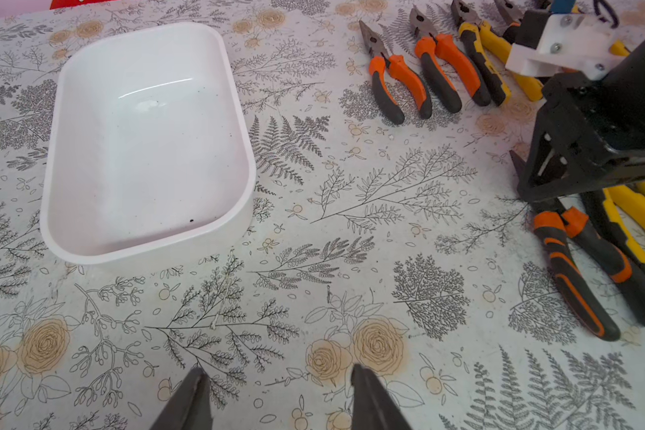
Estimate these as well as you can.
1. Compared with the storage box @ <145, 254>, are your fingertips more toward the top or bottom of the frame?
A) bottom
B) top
A)
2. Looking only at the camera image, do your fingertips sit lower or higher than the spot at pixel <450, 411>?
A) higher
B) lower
A)
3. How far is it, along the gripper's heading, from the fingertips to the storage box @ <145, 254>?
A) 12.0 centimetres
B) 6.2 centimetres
A)
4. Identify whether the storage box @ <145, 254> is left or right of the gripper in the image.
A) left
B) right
A)
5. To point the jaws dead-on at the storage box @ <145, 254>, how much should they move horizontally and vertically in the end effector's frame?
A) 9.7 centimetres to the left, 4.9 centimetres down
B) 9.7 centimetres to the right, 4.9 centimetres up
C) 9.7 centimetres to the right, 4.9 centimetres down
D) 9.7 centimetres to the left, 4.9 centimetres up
A)
